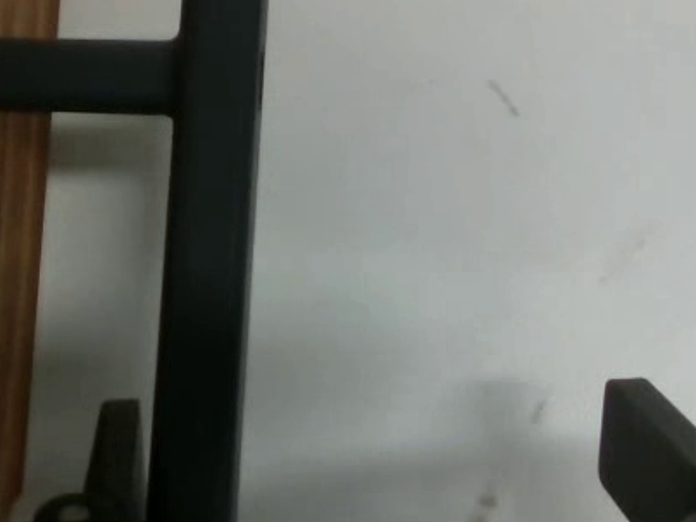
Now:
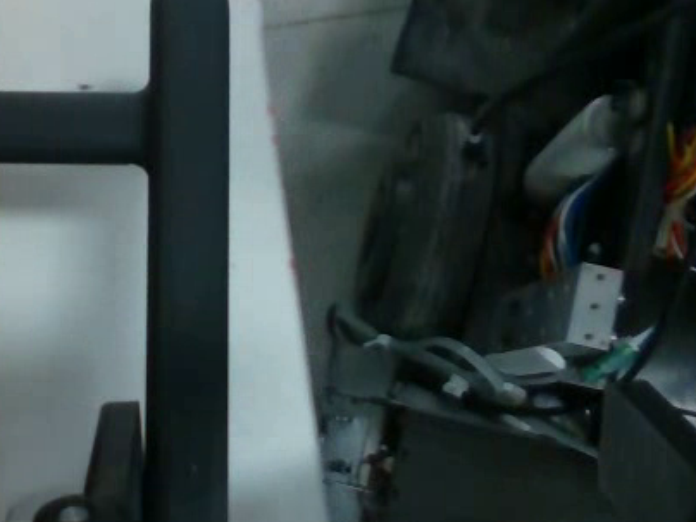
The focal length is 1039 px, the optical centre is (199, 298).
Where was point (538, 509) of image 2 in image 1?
out of view
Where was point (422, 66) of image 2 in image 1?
out of view
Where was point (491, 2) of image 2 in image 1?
out of view
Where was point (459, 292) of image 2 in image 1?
out of view
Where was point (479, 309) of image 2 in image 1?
out of view
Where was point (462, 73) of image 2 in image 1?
out of view
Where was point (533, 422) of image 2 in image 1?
out of view
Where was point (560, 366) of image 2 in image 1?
out of view
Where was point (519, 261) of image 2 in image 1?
out of view
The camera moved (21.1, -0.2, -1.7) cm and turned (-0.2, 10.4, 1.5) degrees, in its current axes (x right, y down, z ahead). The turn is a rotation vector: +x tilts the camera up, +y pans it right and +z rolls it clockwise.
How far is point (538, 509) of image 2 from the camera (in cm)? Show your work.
Match in image 1: out of view, so can't triangulate
Depth: about 64.4 cm
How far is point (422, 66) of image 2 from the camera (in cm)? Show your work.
Match in image 1: out of view, so can't triangulate
Depth: about 69.3 cm
